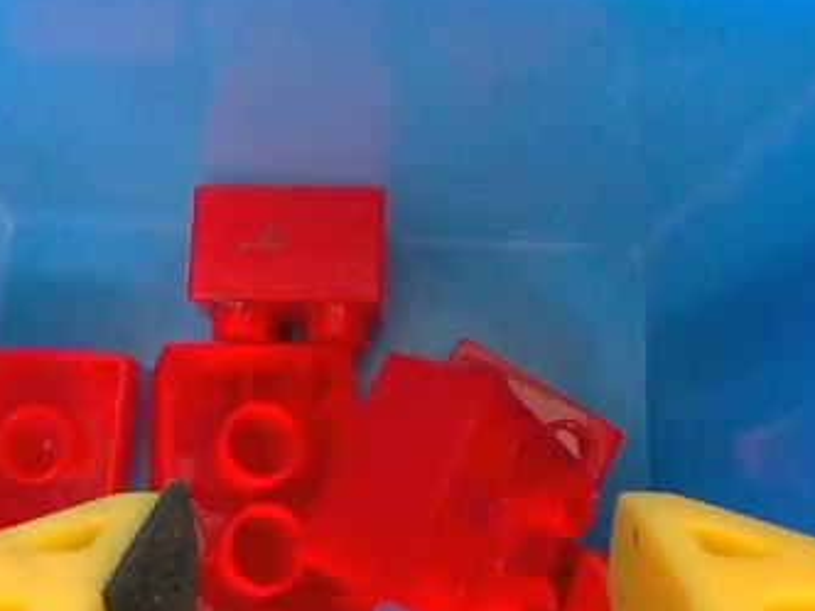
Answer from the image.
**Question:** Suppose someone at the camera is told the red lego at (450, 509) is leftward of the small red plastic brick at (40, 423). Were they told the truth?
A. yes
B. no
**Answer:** B

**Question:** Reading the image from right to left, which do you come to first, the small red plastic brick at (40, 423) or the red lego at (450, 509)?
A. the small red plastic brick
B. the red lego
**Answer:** B

